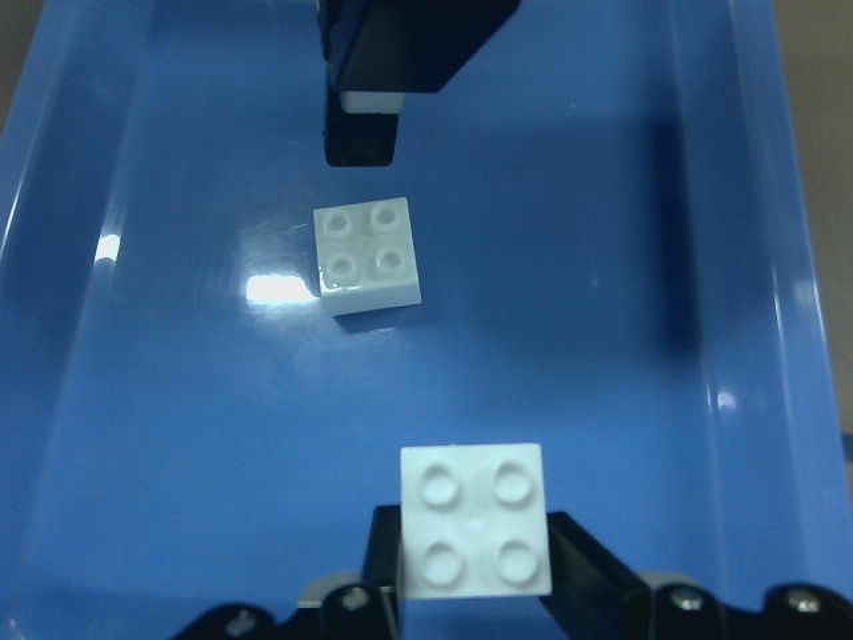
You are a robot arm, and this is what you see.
I'm wondering whether the block located at (472, 503) is less wide than 0.02 meters. Answer in JSON.
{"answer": false}
